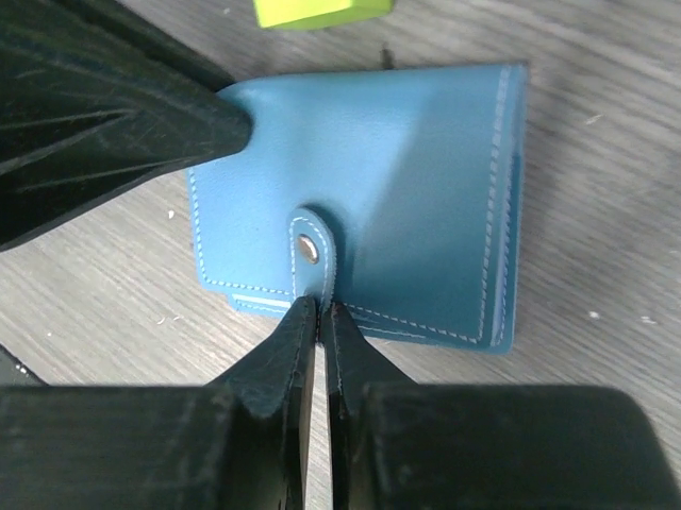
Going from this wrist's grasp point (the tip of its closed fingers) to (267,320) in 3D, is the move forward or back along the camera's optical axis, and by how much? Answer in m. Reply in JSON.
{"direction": "forward", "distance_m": 0.031}

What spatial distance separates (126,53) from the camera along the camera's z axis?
0.328 ft

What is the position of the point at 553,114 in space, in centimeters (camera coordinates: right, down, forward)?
(5.2, -3.4, 11.3)

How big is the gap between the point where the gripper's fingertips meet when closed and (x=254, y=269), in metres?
0.026

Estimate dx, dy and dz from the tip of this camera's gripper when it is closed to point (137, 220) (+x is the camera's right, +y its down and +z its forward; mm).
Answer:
(-78, -32, 42)

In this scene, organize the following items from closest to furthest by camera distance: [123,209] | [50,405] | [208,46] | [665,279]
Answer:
[50,405], [665,279], [208,46], [123,209]

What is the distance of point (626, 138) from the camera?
0.108 metres

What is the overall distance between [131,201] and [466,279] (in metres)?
0.141

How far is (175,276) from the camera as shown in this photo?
194 millimetres

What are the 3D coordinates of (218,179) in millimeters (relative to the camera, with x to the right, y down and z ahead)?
(-40, -25, 150)

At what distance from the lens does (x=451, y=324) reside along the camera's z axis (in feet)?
0.413

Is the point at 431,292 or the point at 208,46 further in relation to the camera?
the point at 208,46

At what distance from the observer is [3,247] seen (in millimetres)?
110

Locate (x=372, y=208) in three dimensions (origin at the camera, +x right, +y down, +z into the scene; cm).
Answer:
(0.9, -1.3, 12.7)

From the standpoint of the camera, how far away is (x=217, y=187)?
0.151 m

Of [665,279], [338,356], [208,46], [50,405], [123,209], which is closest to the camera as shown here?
[50,405]

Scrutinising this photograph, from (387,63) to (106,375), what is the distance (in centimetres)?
22.2

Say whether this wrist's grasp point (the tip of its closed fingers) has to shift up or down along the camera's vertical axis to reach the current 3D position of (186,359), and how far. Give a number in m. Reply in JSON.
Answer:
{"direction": "down", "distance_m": 0.031}

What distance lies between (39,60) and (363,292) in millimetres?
95

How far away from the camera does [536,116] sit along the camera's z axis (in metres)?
0.114

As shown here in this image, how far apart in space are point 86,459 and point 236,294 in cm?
13.3

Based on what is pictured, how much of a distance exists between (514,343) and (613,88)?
73 millimetres

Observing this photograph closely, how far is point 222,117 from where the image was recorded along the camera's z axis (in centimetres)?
12.6

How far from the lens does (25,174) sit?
0.364 ft

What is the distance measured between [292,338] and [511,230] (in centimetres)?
6.0

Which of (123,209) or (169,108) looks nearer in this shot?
(169,108)
